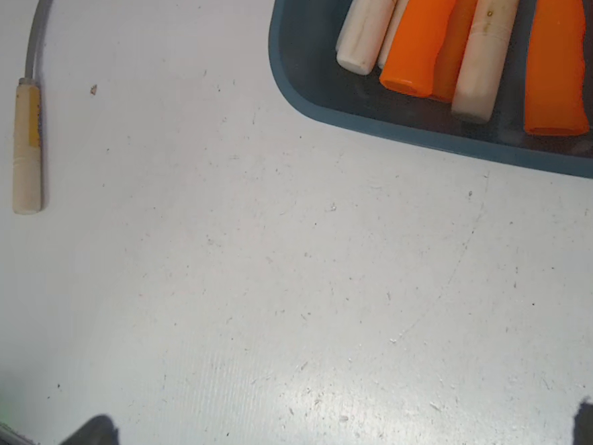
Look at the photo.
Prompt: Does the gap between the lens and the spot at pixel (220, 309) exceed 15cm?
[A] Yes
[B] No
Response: [A] Yes

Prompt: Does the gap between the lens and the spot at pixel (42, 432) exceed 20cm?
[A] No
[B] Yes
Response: [B] Yes

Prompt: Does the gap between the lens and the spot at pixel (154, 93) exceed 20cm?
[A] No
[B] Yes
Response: [B] Yes

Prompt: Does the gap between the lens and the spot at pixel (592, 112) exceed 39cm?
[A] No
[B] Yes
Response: [A] No

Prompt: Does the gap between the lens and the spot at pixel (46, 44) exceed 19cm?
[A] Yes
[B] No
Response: [A] Yes

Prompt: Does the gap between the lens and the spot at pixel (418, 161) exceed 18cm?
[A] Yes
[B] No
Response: [A] Yes

